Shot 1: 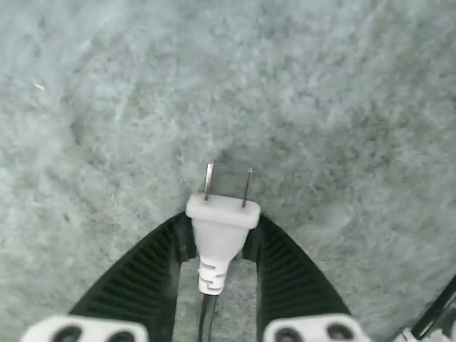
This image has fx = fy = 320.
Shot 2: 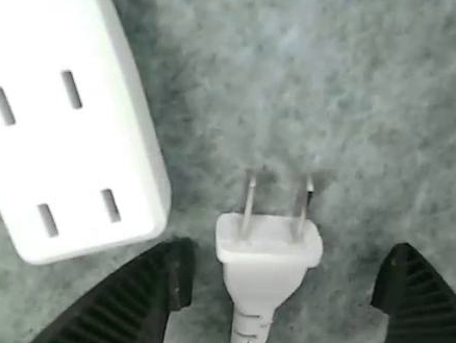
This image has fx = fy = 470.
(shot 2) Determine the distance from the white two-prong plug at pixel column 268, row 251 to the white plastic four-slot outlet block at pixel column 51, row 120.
55 millimetres.

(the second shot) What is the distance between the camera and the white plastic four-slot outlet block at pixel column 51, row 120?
84 millimetres.

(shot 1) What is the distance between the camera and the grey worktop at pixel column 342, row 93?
106 millimetres.

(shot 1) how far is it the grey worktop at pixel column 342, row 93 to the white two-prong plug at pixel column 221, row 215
57 millimetres.

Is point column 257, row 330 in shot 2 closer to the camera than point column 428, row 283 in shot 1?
Yes.

